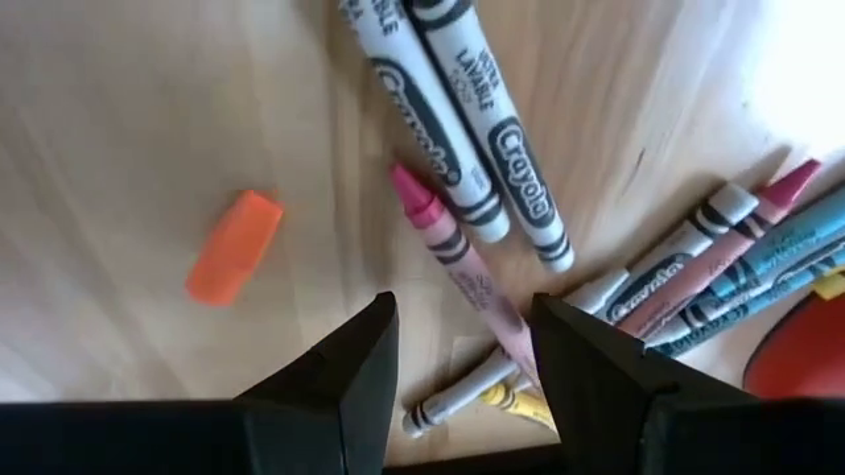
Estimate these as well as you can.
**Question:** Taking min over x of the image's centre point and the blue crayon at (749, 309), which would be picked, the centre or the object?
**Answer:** the centre

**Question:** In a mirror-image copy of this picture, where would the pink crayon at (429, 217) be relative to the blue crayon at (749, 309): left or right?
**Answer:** right

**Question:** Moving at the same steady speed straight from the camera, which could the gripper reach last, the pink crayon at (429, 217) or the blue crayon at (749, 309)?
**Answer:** the blue crayon

